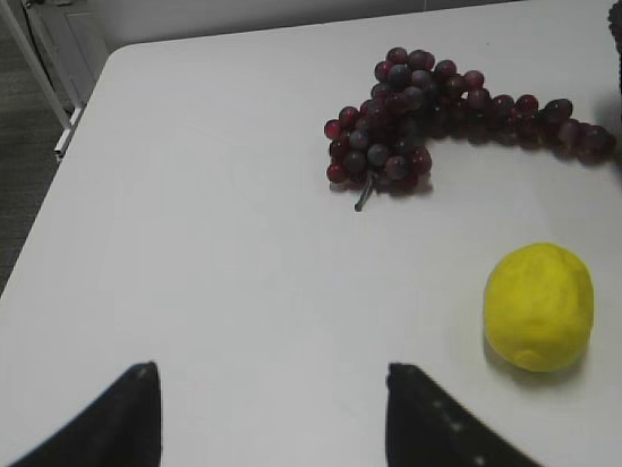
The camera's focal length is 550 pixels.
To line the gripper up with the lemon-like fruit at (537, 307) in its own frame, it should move 0.149 meters right and 0.063 meters down.
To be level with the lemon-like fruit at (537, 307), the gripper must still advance 0.181 meters.
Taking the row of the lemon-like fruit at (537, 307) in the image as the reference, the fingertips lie below it.
